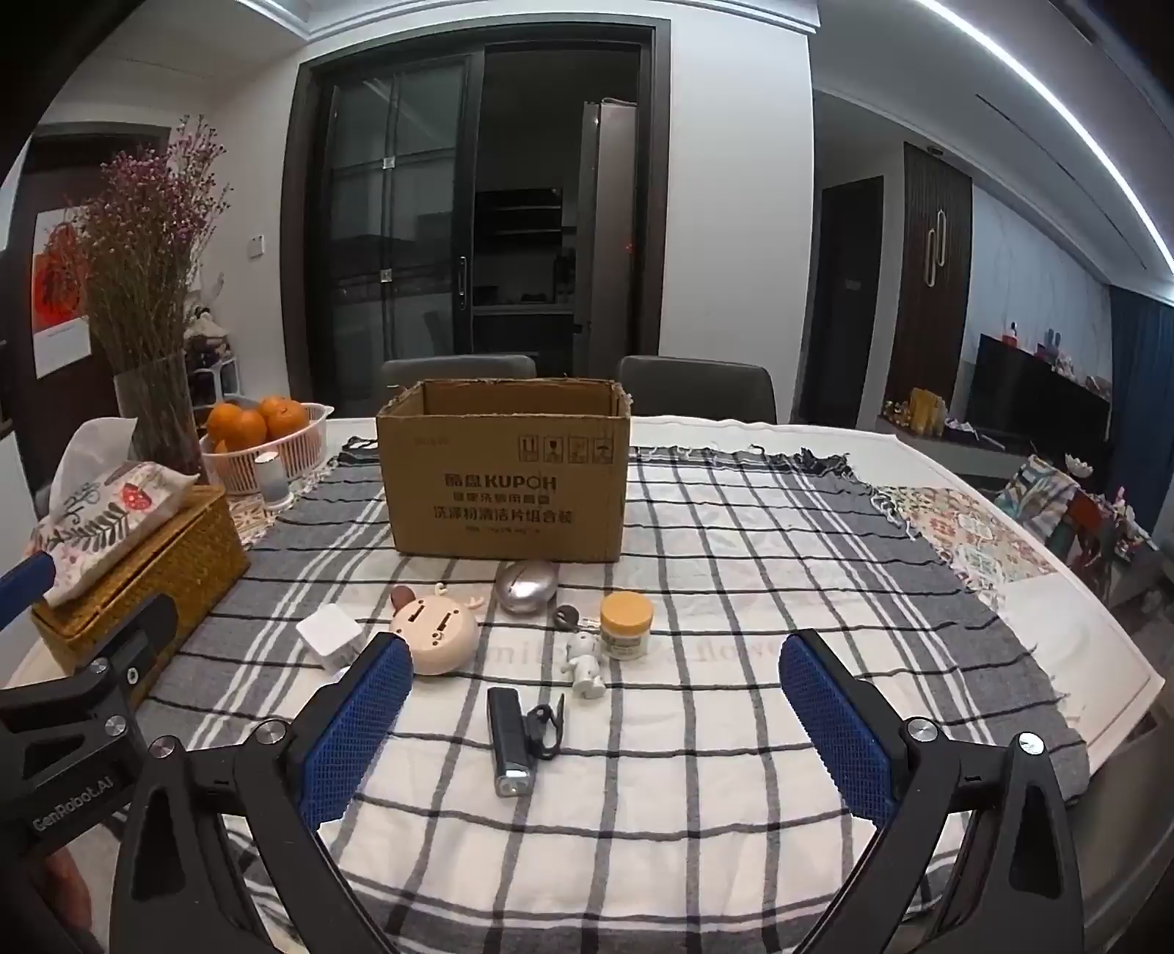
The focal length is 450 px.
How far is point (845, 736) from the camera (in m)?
0.070
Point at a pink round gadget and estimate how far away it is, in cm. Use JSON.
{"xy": [438, 627], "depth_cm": 30.8}
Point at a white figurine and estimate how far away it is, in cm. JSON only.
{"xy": [585, 643], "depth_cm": 31.6}
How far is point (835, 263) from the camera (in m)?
2.839
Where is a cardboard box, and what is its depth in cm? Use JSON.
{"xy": [491, 468], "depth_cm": 39.0}
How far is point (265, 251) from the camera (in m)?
1.301
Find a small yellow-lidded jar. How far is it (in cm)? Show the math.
Position in the image: (625, 614)
Edges: (626, 591), (626, 660)
Size in the image = 660 - 591 = 69 px
True size ≈ 5.3 cm
Distance = focal length * true size / size in the image = 450 * 5.3 / 69 = 34.6 cm
